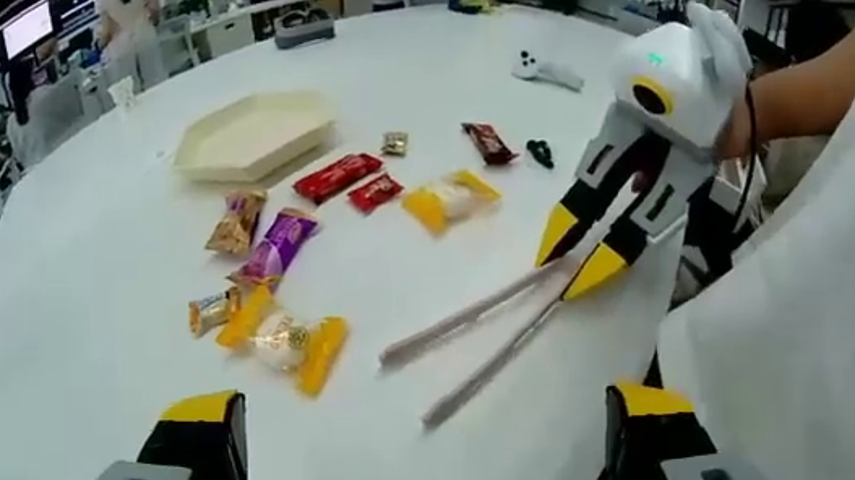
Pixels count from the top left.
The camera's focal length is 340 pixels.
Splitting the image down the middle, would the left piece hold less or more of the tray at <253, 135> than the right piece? More
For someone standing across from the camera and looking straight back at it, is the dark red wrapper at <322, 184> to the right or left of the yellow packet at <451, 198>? Right
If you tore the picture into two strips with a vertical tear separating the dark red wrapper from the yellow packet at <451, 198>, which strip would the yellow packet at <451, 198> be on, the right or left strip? Right
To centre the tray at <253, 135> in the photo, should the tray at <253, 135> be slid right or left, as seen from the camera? Right
